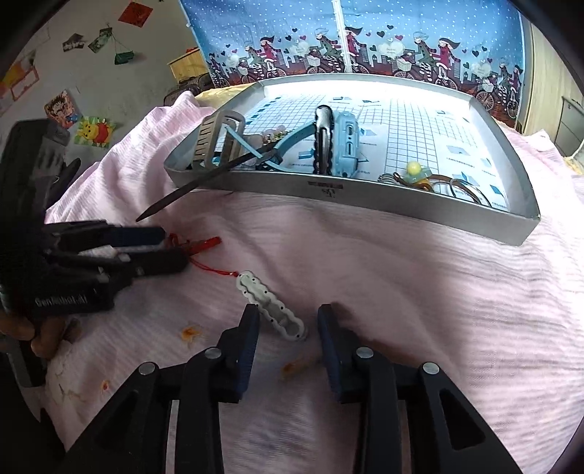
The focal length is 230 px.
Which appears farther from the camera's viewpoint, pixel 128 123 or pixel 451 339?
pixel 128 123

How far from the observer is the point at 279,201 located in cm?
16.4

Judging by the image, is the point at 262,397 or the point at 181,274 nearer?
the point at 262,397

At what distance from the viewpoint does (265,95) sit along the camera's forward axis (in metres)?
0.313

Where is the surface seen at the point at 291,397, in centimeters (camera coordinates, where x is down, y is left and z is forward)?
(6.6, -0.1, 8.8)

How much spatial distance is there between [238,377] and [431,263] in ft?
0.380

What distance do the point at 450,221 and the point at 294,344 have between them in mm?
124

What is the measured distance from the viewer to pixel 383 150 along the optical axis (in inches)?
6.91

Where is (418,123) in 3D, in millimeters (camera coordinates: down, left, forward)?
(-148, -148, 191)

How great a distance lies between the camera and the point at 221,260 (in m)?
0.144

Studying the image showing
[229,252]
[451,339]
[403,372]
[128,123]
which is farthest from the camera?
[128,123]

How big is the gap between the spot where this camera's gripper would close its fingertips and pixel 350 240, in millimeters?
57

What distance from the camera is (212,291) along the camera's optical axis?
13.1 cm

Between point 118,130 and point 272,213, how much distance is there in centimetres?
219.7

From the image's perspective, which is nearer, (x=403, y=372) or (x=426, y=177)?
(x=403, y=372)

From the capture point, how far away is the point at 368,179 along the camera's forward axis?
0.524 feet

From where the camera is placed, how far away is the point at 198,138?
0.171 meters

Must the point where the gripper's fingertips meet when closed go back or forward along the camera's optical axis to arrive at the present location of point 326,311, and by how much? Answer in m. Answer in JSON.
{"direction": "back", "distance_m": 0.027}

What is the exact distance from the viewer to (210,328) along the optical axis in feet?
0.386

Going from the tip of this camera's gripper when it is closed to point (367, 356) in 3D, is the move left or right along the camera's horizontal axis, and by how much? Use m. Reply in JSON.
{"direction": "right", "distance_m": 0.027}

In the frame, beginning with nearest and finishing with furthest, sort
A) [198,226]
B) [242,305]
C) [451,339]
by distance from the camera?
[451,339]
[242,305]
[198,226]

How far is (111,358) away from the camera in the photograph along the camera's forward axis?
9.1 centimetres

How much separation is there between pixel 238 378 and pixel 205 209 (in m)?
0.149

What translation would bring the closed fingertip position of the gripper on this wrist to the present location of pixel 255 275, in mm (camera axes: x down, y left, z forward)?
(-24, 21, 3)

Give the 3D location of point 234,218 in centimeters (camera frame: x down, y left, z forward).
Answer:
(-2.7, 4.0, 16.4)

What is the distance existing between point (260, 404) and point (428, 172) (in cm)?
18.8

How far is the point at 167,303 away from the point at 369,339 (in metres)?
0.119
